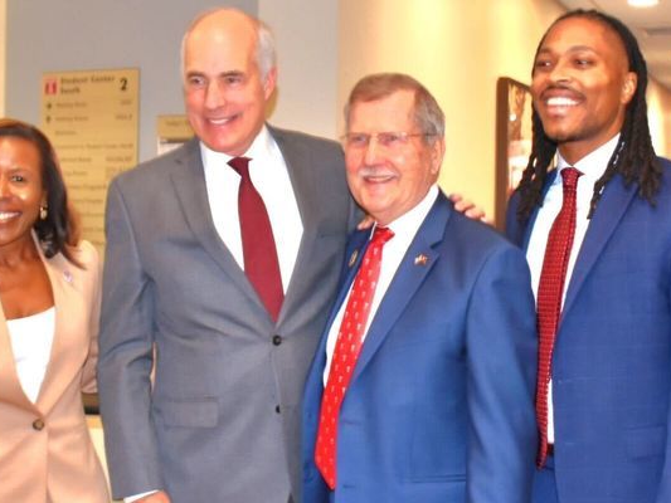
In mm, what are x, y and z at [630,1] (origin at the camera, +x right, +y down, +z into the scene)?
(2073, -1758, 7176)

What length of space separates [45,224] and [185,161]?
16.1 inches

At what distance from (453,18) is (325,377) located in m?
3.43

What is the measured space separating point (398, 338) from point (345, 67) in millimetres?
2105

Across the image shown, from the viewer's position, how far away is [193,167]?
2.18 m

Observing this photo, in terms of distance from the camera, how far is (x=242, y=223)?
7.01ft

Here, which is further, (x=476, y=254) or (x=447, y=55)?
(x=447, y=55)

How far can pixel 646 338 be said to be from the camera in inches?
72.6

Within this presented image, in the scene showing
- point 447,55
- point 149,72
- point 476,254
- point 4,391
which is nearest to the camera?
point 476,254

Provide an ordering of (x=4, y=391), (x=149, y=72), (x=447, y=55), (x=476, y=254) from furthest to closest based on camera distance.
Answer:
(x=447, y=55), (x=149, y=72), (x=4, y=391), (x=476, y=254)

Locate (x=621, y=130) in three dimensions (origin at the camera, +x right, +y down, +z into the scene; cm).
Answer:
(57, -24, 202)

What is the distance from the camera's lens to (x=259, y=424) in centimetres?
207

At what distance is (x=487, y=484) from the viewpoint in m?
1.79

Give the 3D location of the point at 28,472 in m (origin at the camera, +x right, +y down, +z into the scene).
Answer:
(-0.66, 0.48, 2.22)

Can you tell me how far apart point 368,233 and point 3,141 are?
82 centimetres

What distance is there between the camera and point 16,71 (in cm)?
426

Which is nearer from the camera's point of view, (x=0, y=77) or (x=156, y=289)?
(x=156, y=289)

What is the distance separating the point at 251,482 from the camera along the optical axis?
207cm

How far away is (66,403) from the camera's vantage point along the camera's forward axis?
228cm

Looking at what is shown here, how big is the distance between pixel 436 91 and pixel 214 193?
290cm

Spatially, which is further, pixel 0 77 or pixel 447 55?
pixel 447 55

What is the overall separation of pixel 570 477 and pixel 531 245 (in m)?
0.48

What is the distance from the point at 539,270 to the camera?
6.74 ft
